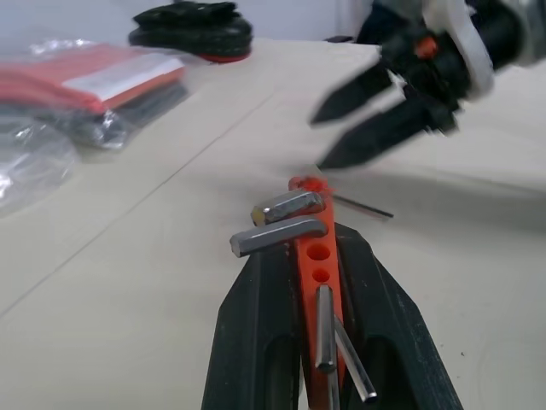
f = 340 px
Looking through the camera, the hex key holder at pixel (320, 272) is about seventy millimetres away.
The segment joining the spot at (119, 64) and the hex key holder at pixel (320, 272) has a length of four hundred twenty-four millimetres.
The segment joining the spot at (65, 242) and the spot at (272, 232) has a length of two hundred thirty-eight millimetres.
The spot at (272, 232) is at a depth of seventy-three millimetres.
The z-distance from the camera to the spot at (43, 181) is three hundred eleven millimetres.
